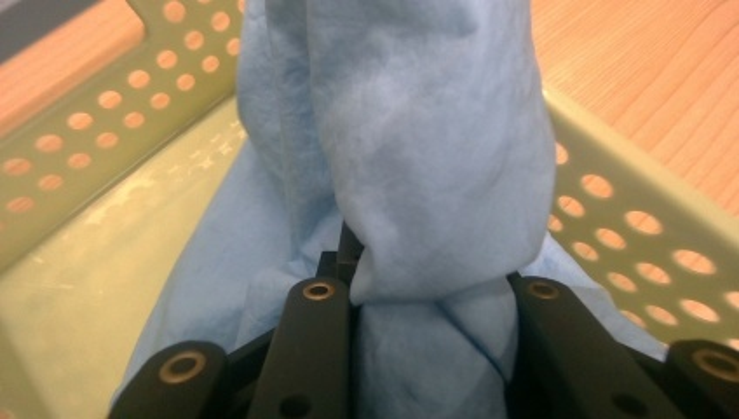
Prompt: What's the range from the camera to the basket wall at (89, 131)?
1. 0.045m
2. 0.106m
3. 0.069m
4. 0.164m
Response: 4. 0.164m

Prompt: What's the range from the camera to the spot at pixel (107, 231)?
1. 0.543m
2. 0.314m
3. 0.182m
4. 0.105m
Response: 3. 0.182m

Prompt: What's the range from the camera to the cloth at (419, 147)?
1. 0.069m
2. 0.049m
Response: 1. 0.069m

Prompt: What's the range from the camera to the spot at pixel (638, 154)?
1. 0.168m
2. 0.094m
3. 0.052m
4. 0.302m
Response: 2. 0.094m

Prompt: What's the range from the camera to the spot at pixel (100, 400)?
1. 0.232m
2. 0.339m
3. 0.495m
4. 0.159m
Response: 4. 0.159m

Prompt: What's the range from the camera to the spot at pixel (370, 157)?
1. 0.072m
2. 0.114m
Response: 1. 0.072m

